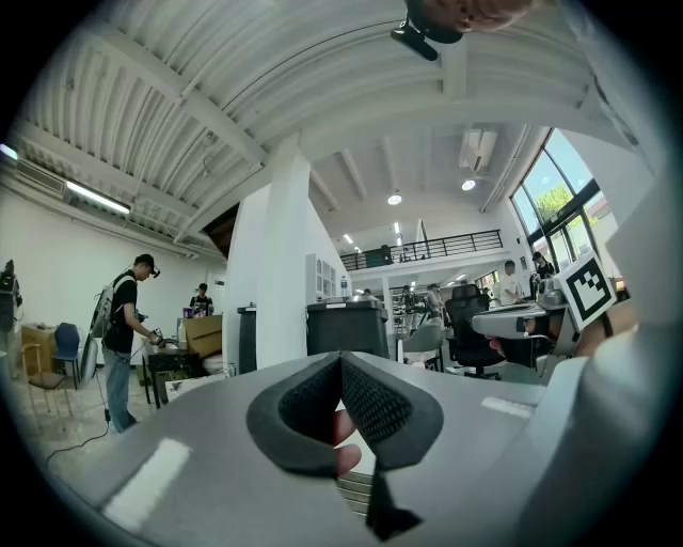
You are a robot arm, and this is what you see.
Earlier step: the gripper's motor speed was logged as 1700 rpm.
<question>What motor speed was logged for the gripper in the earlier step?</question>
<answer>The logged motor speed was 1700 rpm.</answer>
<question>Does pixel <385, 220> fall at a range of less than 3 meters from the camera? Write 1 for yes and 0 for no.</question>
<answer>0</answer>
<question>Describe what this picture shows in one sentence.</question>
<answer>A fisheye view over a gripper's dark textured fingers shows a bright white workshop-like room with people at work, office chairs, a pillar and an upper level with a railing.</answer>
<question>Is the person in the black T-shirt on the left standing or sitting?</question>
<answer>Standing</answer>
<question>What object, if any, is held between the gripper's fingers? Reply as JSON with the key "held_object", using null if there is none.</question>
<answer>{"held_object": null}</answer>
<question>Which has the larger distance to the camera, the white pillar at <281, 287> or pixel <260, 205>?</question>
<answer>The more distant is pixel <260, 205>.</answer>
